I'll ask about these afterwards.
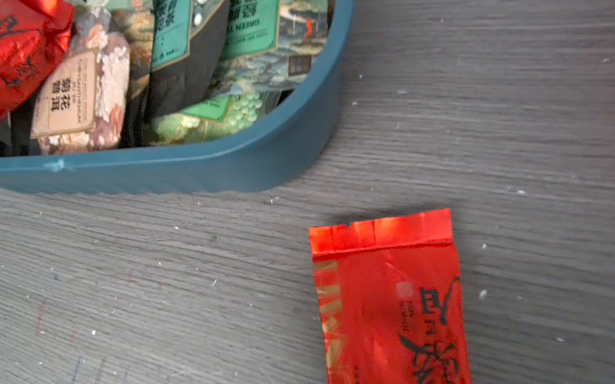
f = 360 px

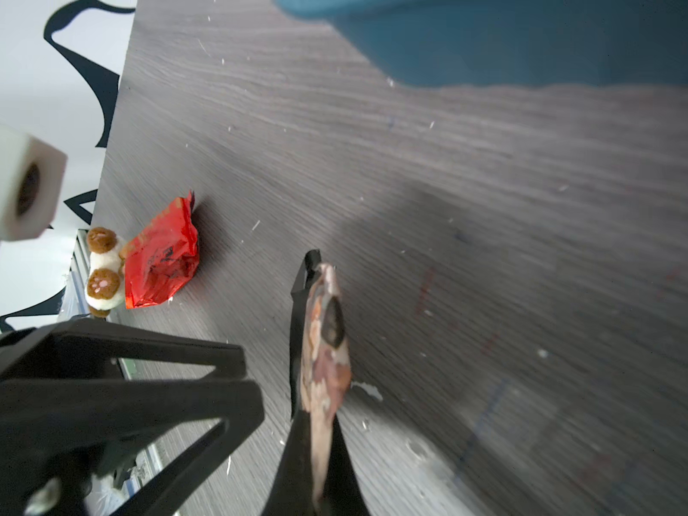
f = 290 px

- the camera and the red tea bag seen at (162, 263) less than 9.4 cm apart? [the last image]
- nope
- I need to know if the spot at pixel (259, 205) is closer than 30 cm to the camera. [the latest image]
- yep
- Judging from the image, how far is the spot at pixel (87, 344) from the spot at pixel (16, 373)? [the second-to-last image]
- 4.9 cm
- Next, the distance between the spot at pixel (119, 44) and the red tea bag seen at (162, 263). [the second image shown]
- 43.1 cm
